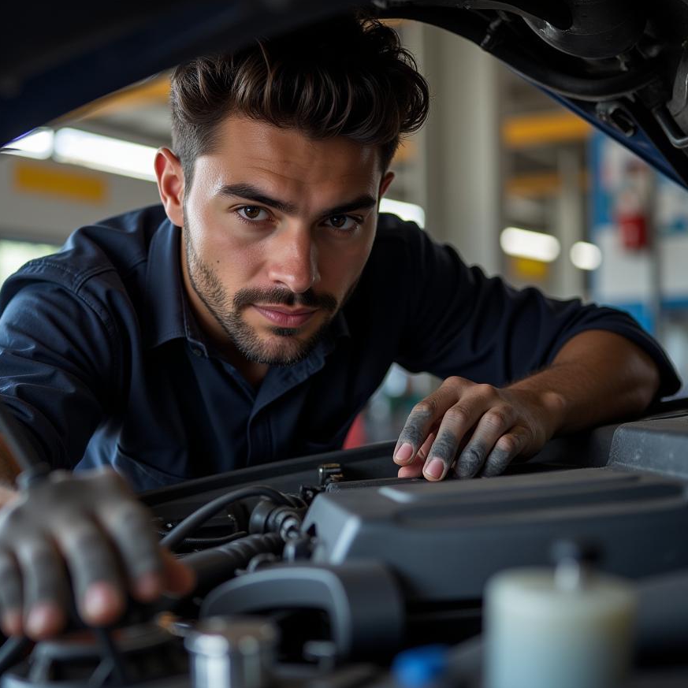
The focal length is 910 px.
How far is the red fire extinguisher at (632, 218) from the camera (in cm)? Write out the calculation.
Opposite edges: (632, 192), (632, 252)
True size ≈ 37.3 cm
Size in pixels = 252 - 192 = 60 px
Distance = focal length * true size / size in pixels = 910 * 37.3 / 60 = 565.7 cm
